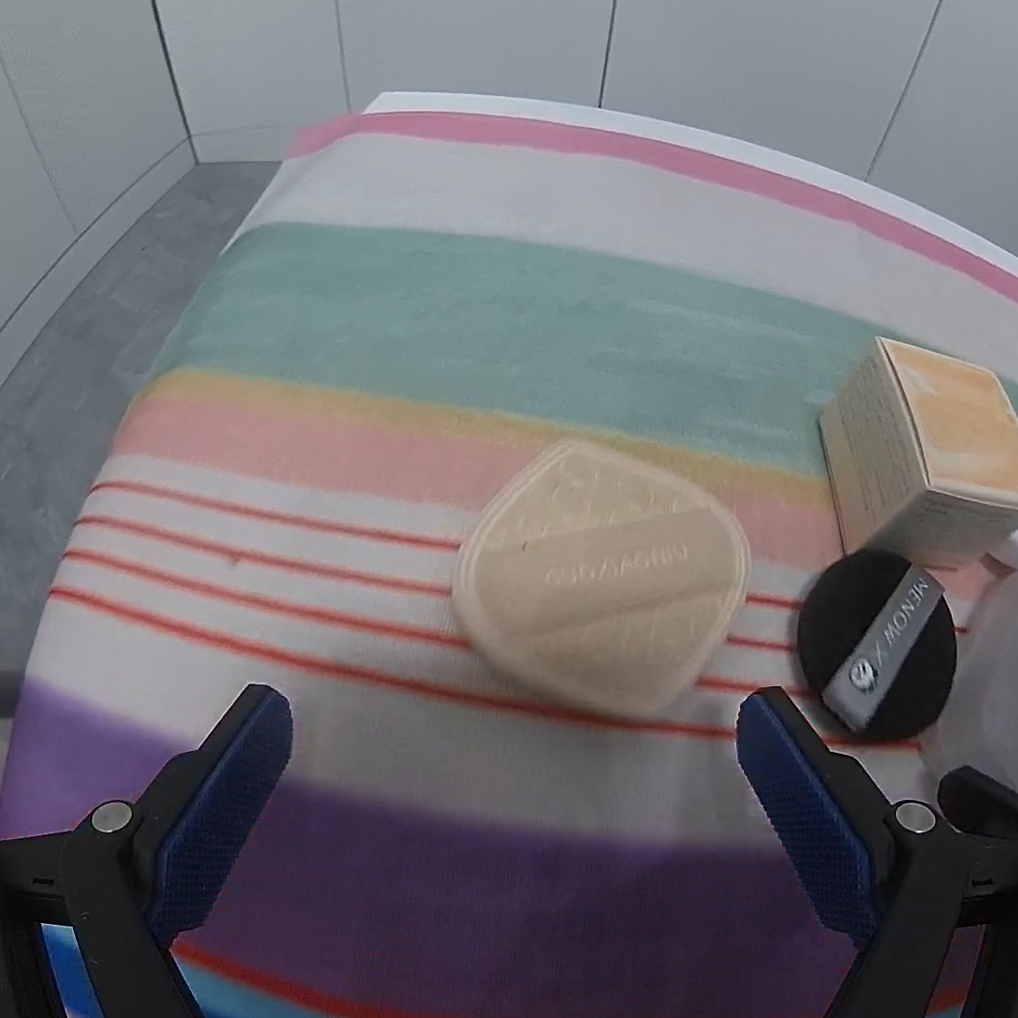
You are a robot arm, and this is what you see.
how wide the beige puff at pixel column 600, row 588 is?
2.4 in
depth of the striped cloth at pixel column 422, row 314
7.3 in
what depth is the beige puff at pixel column 600, row 588 at
5.1 in
Now find how far the striped cloth at pixel column 422, row 314 is from the beige puff at pixel column 600, row 588.
4.4 in
